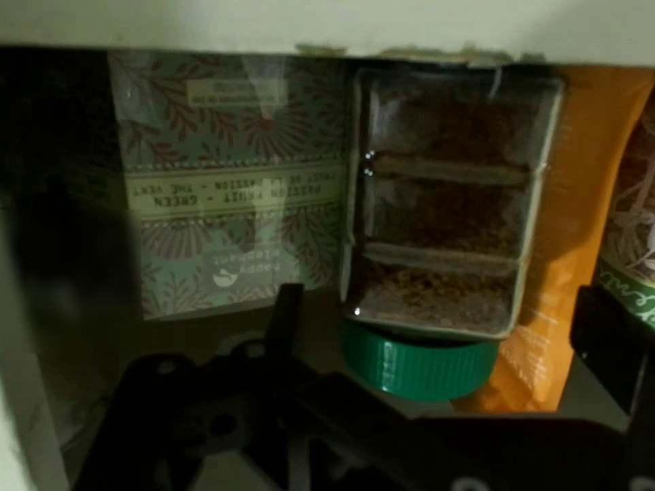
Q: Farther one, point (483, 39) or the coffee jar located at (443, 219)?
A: the coffee jar located at (443, 219)
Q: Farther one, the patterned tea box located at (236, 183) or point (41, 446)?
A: the patterned tea box located at (236, 183)
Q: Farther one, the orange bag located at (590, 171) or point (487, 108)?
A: the orange bag located at (590, 171)
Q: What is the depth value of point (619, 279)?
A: 23.1 cm
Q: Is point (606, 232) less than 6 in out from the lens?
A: no
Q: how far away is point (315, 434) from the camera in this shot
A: 8.9 cm
